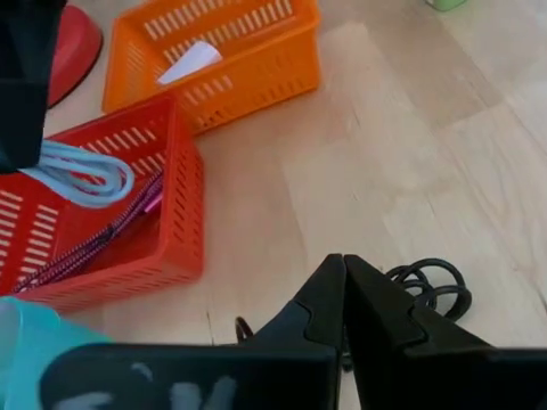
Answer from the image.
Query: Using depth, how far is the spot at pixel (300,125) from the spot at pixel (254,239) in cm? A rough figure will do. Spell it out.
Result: Nine centimetres.
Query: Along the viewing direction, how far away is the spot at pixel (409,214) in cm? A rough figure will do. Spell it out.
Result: Twenty centimetres.
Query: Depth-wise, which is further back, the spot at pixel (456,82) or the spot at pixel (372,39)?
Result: The spot at pixel (372,39).
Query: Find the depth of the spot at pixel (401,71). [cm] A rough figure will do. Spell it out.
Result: Twenty-five centimetres.
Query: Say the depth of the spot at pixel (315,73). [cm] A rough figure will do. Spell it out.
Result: Twenty-five centimetres.
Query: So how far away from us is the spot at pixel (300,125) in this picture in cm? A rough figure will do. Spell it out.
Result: Twenty-six centimetres.
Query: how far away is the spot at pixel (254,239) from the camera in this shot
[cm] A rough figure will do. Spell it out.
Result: Twenty-three centimetres.
